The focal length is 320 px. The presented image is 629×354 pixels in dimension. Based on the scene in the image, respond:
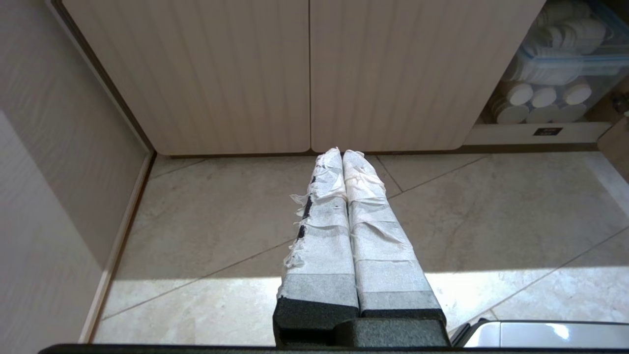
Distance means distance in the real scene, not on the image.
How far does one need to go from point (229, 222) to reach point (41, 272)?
384 millimetres

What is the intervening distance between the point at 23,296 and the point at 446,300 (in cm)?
82.4

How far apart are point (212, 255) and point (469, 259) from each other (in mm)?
635

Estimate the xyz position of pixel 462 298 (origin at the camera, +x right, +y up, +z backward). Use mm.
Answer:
(337, -267, -734)

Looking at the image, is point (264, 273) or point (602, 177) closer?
point (264, 273)

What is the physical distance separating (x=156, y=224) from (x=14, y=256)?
0.32 metres

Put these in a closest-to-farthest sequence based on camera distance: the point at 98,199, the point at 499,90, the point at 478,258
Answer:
1. the point at 98,199
2. the point at 478,258
3. the point at 499,90

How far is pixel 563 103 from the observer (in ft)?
2.84

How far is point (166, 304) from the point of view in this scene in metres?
0.72

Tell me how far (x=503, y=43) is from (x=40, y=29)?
2.894 feet

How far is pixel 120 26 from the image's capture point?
0.60 m

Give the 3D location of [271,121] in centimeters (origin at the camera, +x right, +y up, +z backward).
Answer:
(-11.2, 15.3, -80.6)

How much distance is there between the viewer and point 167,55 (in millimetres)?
647

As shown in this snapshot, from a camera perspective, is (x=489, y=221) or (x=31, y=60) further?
(x=489, y=221)

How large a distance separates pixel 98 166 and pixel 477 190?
0.98 meters

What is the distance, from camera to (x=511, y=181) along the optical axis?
92.2 centimetres

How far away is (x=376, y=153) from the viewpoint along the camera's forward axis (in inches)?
38.40

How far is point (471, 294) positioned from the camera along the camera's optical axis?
2.428 ft

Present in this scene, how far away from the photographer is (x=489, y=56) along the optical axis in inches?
26.28

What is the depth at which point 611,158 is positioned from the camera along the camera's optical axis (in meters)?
0.89

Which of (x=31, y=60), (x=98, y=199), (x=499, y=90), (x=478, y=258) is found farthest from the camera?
(x=499, y=90)

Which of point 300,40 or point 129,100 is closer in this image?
point 300,40

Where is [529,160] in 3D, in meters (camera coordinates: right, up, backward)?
(0.649, 0.068, -0.964)
